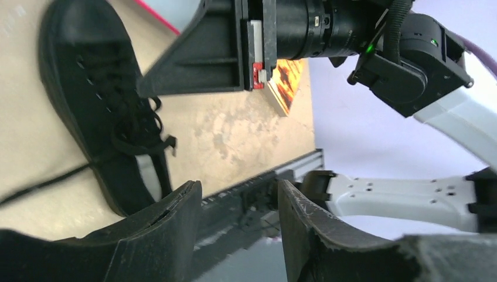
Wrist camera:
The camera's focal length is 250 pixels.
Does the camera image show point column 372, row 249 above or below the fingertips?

below

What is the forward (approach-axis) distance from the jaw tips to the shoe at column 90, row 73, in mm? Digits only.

129

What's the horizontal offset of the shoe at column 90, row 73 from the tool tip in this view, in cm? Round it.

left: 15

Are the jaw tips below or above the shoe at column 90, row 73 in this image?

below

